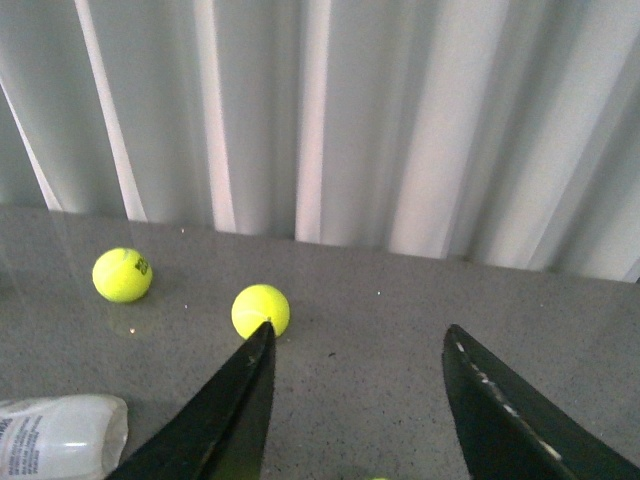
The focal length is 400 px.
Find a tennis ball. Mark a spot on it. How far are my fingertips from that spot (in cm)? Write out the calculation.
Where the fingertips would meet: pixel (351, 334), depth ≈ 10.0 cm
Tennis ball: pixel (123, 274), depth ≈ 49.5 cm
Ahead = object depth - fingertip depth = 49.5 - 10.0 = 39.5 cm
Right of the fingertips ≈ -25.4 cm
Down from the fingertips ≈ 1.4 cm
Straight-line distance = √(ahead² + right² + down²) = √(39.5² + (-25.4)² + 1.4²) = 47.0 cm
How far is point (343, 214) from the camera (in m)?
0.64
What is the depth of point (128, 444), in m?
0.37
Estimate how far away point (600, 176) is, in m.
0.59
